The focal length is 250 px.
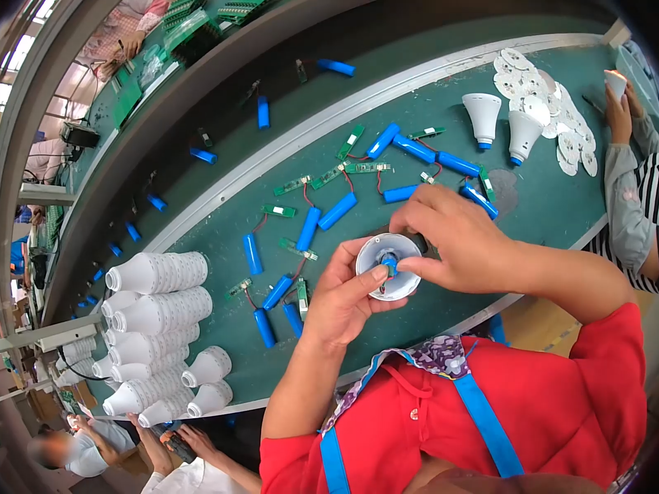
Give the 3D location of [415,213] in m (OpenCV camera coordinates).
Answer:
(0.069, -0.028, 0.196)

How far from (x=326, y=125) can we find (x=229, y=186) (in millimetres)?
198

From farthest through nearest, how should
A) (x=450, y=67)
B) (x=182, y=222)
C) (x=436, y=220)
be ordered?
(x=182, y=222), (x=450, y=67), (x=436, y=220)

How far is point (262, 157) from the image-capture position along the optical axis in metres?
0.401

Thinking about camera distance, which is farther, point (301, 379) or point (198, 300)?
point (198, 300)

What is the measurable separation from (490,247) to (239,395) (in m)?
0.503

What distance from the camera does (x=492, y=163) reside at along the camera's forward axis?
12.88 inches

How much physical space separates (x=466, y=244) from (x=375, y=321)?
0.233 meters

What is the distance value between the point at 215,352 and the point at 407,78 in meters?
0.597

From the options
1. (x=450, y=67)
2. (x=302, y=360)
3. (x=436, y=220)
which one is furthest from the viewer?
(x=450, y=67)

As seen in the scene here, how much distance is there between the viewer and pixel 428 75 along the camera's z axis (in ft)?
1.096

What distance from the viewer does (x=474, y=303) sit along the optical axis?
13.43 inches

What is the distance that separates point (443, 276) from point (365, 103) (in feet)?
1.004

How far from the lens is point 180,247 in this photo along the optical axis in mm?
443

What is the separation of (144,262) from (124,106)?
60.2cm

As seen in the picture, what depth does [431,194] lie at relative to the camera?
0.675 feet

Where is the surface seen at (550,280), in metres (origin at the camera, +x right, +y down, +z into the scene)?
(0.198, 0.026, 0.159)

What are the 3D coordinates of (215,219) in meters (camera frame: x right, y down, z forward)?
(-0.204, -0.052, 0.422)

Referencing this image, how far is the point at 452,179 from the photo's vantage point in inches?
13.32

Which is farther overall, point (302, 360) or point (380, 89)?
point (380, 89)

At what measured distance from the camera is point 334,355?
25.0 cm

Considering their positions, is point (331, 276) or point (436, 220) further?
point (331, 276)

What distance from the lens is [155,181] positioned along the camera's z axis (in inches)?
18.01
